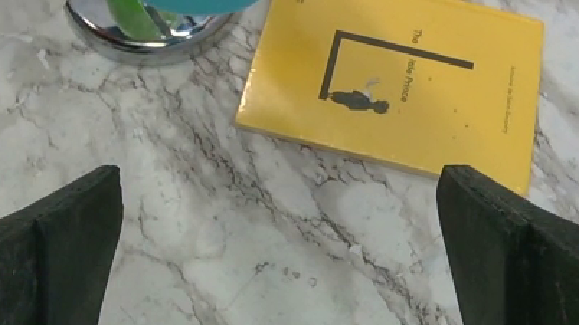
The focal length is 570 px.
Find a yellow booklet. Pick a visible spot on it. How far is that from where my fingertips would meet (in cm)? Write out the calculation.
Where the fingertips would meet: at (280, 175), depth ~ 14.9 cm
Yellow booklet: at (382, 71), depth ~ 42.9 cm
Forward = object depth - fingertip depth = 42.9 - 14.9 = 28.0 cm
Right of the fingertips ~ 6.4 cm
Down from the fingertips ~ -4.5 cm
Total distance = sqrt(forward**2 + right**2 + down**2) = sqrt(28.0**2 + 6.4**2 + (-4.5)**2) = 29.1 cm
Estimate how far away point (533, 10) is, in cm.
47.6
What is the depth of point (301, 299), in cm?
37.8
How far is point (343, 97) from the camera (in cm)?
42.0
